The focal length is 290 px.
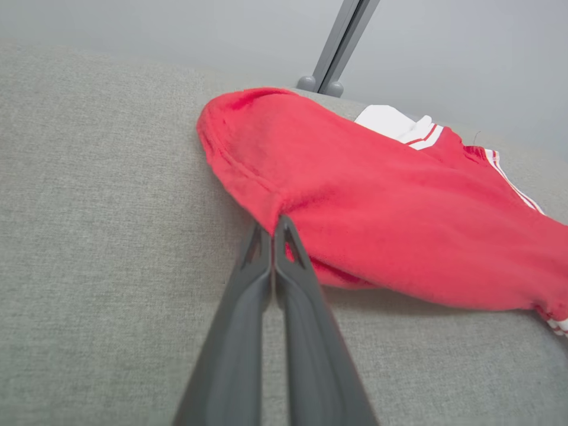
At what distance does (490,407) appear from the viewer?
0.640ft

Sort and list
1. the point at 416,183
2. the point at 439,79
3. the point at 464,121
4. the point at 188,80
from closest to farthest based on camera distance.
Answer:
the point at 416,183 < the point at 188,80 < the point at 439,79 < the point at 464,121

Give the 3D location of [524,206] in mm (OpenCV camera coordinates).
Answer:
(253, -6, 301)

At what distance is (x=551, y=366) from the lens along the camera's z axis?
22.5 centimetres

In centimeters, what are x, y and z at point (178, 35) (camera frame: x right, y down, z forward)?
(-20.4, -34.4, 54.4)

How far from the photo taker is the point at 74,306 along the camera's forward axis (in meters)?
0.158

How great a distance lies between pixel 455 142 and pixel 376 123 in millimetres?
104

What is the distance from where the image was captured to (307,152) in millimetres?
210

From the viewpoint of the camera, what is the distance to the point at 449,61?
0.629 meters

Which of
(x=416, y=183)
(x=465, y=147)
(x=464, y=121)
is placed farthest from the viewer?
(x=464, y=121)

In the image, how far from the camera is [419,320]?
21.1cm

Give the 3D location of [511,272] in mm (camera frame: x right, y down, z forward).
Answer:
(179, 47, 228)

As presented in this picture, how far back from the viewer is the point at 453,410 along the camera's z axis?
0.187 meters

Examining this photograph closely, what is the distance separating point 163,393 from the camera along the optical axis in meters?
0.150

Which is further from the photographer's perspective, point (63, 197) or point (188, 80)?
point (188, 80)

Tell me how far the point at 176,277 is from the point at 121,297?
0.031m

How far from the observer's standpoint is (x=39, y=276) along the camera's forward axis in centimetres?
16.0

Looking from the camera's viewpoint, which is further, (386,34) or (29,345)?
(386,34)

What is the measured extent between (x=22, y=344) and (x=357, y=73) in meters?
0.701

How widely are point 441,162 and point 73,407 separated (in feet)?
1.199

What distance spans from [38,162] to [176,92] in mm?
143

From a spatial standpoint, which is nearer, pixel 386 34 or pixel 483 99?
pixel 386 34

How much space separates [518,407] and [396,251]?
14.5cm
